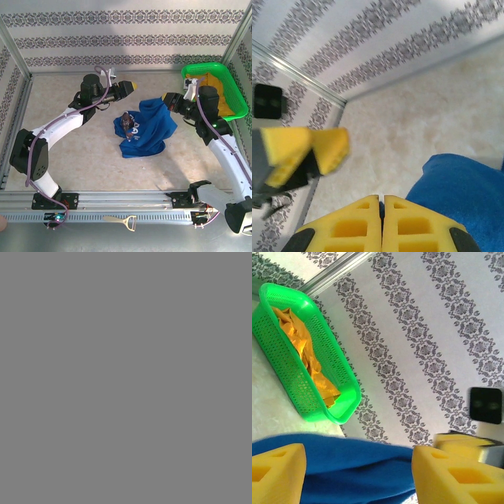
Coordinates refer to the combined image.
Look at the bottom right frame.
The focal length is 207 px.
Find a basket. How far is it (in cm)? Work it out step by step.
Location: (298, 365)
Edge pixels: (264, 283), (344, 423)
Span in the image = √((344 - 264)² + (423 - 283)²) = 161 px
True span ≈ 36.6 cm
Depth = focal length · true span / span in the image = 207 · 36.6 / 161 = 47.1 cm
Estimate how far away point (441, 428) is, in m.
0.639
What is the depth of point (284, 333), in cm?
43.4
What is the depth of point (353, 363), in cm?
70.4
